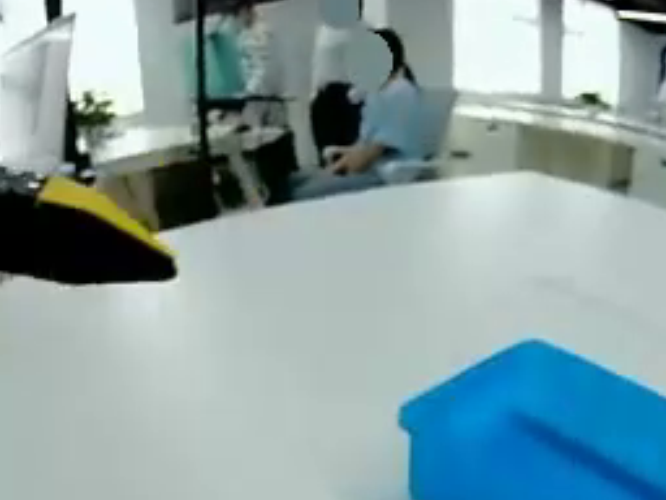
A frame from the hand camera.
Which is at a greater distance from the camera, point x=394, y=6 or point x=253, y=170?
[A] point x=253, y=170
[B] point x=394, y=6

B

What's the distance between point x=284, y=397 and point x=183, y=433?
[A] 35 mm
[B] 155 mm
[C] 328 mm
[D] 73 mm

D

What's the distance from my viewpoint to point x=284, y=397?
[A] 357 mm
[B] 758 mm
[C] 1607 mm

A

What is the depth value of point x=16, y=50?
[A] 465 mm
[B] 250 mm
[C] 864 mm

C

What's the depth to point x=394, y=407?
[A] 621 mm
[B] 1134 mm
[C] 2071 mm
[D] 340 mm

D

